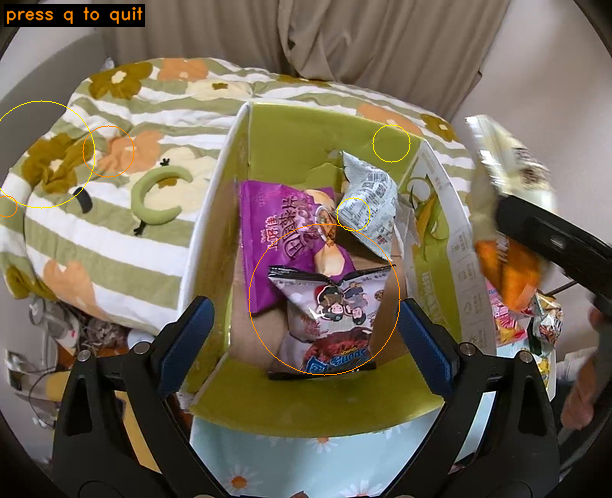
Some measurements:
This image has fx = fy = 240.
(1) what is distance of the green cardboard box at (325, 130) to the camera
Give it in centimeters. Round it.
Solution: 28
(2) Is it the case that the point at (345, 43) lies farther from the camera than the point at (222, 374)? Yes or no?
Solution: yes
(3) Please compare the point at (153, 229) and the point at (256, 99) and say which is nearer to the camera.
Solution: point at (153, 229)
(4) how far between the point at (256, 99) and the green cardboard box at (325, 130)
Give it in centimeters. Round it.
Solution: 63
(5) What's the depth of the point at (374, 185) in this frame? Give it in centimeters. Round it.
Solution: 26
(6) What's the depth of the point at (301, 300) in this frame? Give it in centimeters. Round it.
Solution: 18
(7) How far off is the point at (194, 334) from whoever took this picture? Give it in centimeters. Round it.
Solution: 8
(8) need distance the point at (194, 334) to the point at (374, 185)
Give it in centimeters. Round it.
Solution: 23
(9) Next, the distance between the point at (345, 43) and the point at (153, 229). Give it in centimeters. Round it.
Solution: 113
